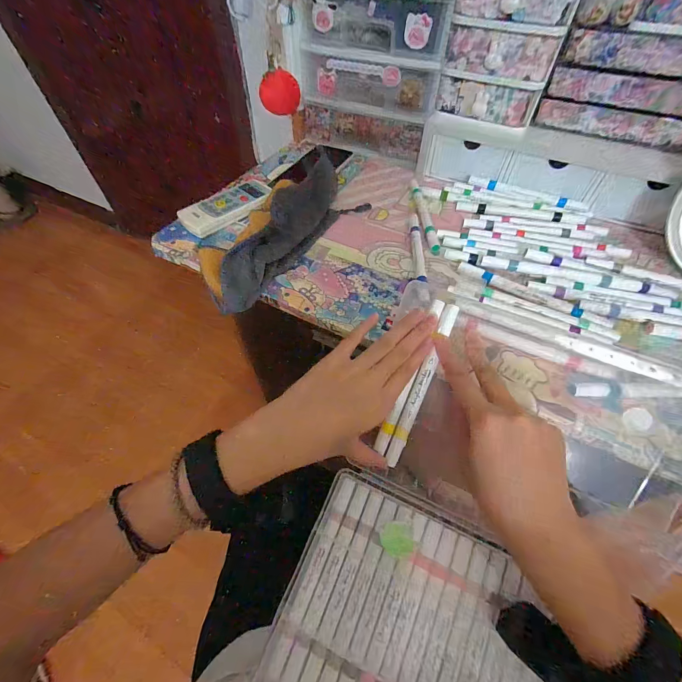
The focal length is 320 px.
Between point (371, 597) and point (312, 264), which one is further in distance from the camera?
point (312, 264)

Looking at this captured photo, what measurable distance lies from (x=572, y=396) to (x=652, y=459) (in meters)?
0.068

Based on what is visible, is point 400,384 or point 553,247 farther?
point 553,247

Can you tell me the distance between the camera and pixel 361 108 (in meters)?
0.525

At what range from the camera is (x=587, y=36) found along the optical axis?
37.7 centimetres

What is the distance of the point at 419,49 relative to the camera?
1.446 ft

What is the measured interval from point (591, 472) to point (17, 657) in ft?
1.545

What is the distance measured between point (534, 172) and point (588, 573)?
47.7cm

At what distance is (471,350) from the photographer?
291mm

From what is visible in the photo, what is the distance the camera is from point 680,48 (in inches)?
13.99

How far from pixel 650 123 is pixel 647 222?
0.392ft

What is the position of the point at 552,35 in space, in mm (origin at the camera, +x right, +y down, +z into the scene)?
(243, -350, 370)

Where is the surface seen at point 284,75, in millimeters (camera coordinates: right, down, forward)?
(-92, -430, 522)

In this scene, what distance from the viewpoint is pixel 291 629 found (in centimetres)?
27.8

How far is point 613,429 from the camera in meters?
0.269

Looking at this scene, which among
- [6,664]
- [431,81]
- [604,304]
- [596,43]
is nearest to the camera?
[6,664]

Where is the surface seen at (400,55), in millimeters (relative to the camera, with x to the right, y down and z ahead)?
(84, -404, 458)

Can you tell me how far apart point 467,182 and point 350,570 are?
1.719 ft

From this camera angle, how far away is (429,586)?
0.282 meters

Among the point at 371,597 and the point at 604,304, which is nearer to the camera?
the point at 371,597

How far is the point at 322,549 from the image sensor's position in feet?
0.977

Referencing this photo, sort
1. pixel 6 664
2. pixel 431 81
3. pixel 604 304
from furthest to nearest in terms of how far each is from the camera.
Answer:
1. pixel 431 81
2. pixel 604 304
3. pixel 6 664

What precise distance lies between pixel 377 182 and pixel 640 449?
1.543ft
